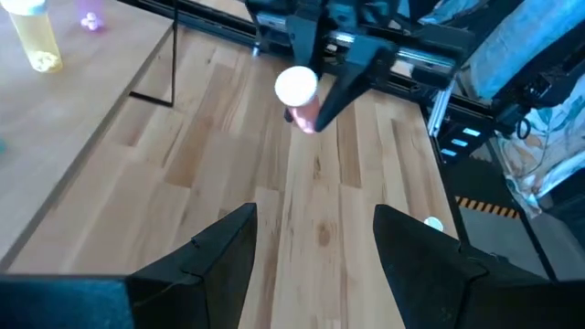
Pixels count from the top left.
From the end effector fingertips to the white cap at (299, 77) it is 4 inches.
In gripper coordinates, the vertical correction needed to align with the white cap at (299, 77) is 2 inches up.
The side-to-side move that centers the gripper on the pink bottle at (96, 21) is 9 inches to the left.
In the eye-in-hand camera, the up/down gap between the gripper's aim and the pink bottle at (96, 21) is 4 inches up.
